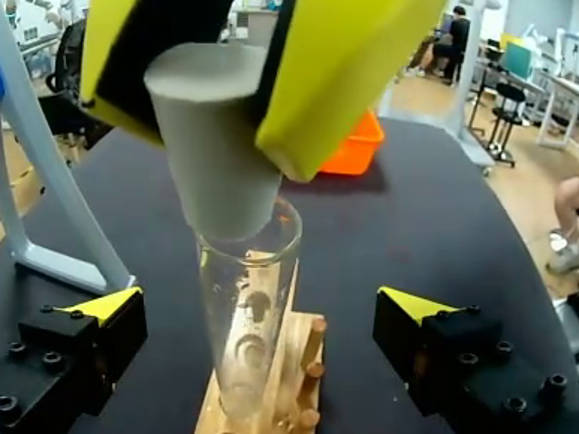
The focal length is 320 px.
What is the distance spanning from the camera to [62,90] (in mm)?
1100

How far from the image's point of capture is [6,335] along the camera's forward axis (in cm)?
19.7

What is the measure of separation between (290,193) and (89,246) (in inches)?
10.24

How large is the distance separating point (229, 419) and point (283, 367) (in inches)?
3.82

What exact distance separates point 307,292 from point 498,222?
12.49 inches

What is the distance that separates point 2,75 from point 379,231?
0.40 meters

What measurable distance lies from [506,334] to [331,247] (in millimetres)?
223

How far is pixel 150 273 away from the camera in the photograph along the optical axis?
0.963 feet

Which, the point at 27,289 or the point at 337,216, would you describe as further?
the point at 337,216

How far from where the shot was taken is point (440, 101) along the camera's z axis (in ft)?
10.93

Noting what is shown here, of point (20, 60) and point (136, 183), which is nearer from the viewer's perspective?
point (20, 60)

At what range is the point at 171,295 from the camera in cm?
27.7

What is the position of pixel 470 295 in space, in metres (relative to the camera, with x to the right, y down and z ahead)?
(0.198, 0.091, 0.301)

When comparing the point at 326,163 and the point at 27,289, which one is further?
the point at 326,163

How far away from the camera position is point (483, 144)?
7.681 feet

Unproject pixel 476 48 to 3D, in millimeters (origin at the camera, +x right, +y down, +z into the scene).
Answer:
(1398, -1145, 1770)

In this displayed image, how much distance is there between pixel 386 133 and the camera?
58.7cm

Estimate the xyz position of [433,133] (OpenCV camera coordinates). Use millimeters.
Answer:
(312, -168, 617)

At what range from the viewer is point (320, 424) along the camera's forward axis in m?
0.20

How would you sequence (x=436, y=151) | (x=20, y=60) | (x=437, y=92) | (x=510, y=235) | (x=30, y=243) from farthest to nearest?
(x=437, y=92)
(x=436, y=151)
(x=510, y=235)
(x=30, y=243)
(x=20, y=60)

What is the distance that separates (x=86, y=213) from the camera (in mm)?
212

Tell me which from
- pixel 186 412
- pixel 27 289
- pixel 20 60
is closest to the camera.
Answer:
pixel 20 60

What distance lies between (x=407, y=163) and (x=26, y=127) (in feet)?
1.69
